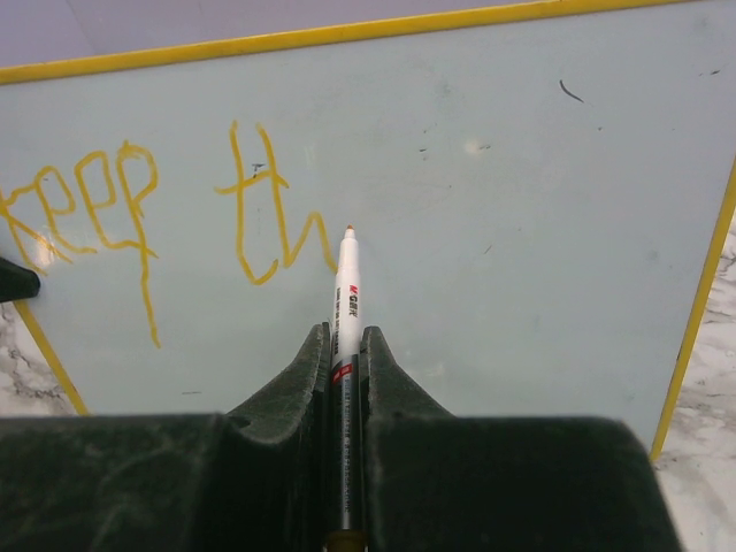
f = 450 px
From the look of it, pixel 109,372 is 24.5 cm from the camera.
From the look of it, pixel 648,120 is 19.2 cm from the camera.
From the look of it, pixel 292,41 is 17.5 cm from the camera.
From the look of it, pixel 602,106 is 18.9 cm from the camera.
From the look of it, pixel 367,135 is 19.4 cm from the camera.
From the look of it, pixel 386,297 is 23.1 cm from the camera.
A string stretched from pixel 648,120 to pixel 386,297 would measure 14.1 cm.
